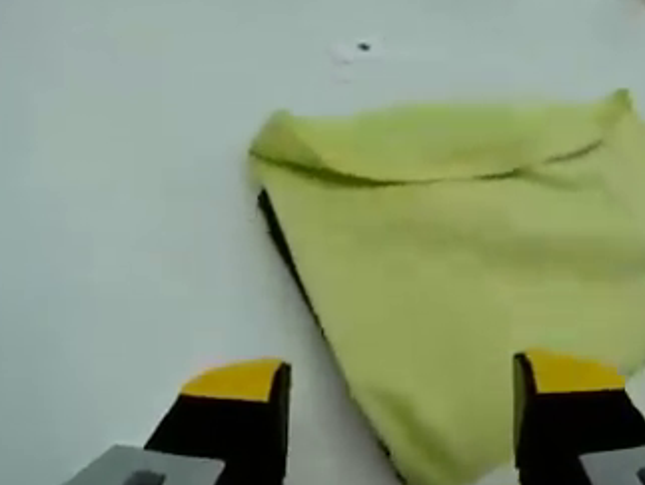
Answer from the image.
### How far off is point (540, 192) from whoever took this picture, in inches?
9.4 inches

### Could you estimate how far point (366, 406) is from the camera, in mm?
151 millimetres

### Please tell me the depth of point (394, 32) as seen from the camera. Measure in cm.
36.2 centimetres

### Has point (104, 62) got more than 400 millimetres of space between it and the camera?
Nope

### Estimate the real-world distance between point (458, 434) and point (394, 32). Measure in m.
0.348 metres

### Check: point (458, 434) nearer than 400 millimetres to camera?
Yep

